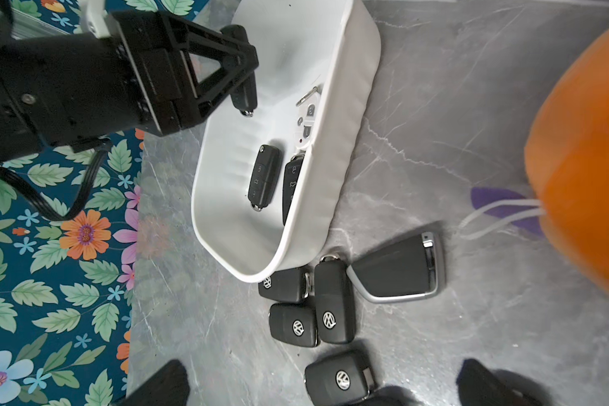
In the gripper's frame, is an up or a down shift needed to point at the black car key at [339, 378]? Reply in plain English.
Move the gripper down.
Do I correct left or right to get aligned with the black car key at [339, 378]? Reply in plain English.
For the black car key at [339, 378], it's right.
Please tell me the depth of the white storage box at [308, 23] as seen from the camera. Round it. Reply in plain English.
Roughly 27 centimetres.
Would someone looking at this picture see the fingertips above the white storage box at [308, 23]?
No.
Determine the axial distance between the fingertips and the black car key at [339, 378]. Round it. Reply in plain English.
Roughly 8 centimetres ahead of the tips.
